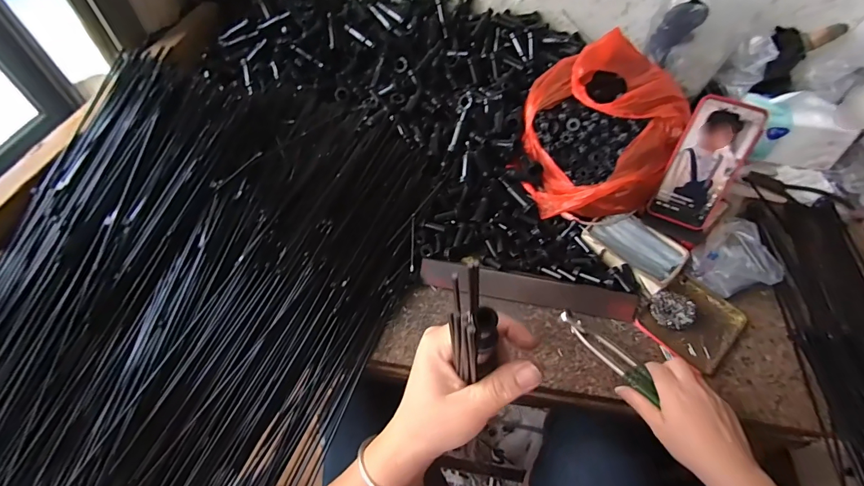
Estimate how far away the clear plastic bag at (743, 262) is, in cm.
55.6
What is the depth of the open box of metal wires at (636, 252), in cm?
57.0
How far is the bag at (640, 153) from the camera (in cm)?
57.8
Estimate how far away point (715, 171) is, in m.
0.52
